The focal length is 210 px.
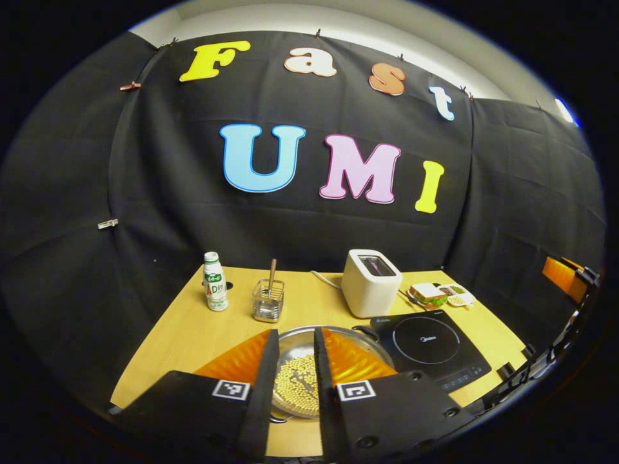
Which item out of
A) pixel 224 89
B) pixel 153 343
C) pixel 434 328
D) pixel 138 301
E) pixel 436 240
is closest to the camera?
pixel 153 343

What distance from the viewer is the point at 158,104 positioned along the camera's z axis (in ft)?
1.673

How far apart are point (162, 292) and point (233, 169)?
725mm

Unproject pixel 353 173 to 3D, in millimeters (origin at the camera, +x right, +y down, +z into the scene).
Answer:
(186, -276, 818)

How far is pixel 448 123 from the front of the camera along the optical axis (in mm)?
827

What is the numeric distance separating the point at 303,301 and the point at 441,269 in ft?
3.337

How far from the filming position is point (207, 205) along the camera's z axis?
74.0cm

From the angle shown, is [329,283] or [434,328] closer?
[434,328]

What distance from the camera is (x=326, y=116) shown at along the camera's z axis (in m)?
0.715

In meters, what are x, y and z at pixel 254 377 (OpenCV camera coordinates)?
(-0.026, 0.080, 0.074)

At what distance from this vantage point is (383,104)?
2.425 feet

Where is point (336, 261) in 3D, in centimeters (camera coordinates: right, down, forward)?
(12.9, 15.9, 95.2)

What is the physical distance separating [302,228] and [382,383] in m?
0.815

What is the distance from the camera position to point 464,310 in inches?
22.44

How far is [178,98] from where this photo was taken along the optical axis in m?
0.534

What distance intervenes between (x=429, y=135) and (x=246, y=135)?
89.0 centimetres

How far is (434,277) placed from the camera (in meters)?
0.876

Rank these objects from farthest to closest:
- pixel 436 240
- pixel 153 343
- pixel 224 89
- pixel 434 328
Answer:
1. pixel 436 240
2. pixel 224 89
3. pixel 434 328
4. pixel 153 343

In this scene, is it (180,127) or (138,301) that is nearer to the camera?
(180,127)

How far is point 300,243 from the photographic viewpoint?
89.1cm

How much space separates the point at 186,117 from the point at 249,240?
0.647 meters

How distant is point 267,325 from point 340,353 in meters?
0.486

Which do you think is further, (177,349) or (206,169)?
(206,169)
